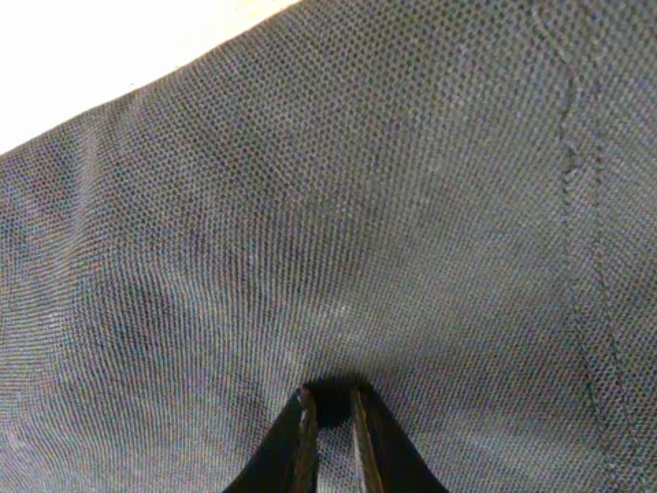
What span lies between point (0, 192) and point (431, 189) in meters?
0.09

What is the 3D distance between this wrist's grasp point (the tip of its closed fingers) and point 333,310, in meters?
0.03

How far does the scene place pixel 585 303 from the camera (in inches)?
3.09

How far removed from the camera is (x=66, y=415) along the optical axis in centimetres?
10.4

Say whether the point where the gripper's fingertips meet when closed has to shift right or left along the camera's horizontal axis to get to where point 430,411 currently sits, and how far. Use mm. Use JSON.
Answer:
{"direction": "right", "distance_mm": 18}

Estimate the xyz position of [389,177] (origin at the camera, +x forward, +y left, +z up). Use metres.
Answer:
(0.071, -0.010, 0.011)

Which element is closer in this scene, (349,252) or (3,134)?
(349,252)

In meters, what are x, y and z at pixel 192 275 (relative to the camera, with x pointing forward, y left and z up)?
(0.083, 0.025, -0.005)

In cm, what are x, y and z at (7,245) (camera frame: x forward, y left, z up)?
(9.4, 6.7, 0.0)

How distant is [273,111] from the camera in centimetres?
6.8

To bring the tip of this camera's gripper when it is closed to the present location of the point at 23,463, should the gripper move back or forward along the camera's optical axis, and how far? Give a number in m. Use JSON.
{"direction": "forward", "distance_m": 0.020}

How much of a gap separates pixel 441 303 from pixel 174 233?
1.98 inches

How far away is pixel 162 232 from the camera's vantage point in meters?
0.08

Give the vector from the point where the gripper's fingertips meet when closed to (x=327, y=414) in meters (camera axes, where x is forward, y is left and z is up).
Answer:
(0.001, 0.003, -0.002)

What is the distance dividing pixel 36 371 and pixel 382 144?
0.299 feet

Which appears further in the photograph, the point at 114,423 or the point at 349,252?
the point at 114,423

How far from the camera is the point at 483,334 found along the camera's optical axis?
85mm

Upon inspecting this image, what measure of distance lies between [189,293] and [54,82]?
0.06 metres

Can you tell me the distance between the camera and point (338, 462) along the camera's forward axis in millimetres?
99

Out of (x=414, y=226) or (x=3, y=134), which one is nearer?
(x=414, y=226)

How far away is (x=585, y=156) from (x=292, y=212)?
0.05 m

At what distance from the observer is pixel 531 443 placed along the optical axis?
0.291 feet

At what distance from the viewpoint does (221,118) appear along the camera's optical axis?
7.1cm

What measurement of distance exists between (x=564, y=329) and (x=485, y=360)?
0.02 meters

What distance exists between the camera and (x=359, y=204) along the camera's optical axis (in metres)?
0.07
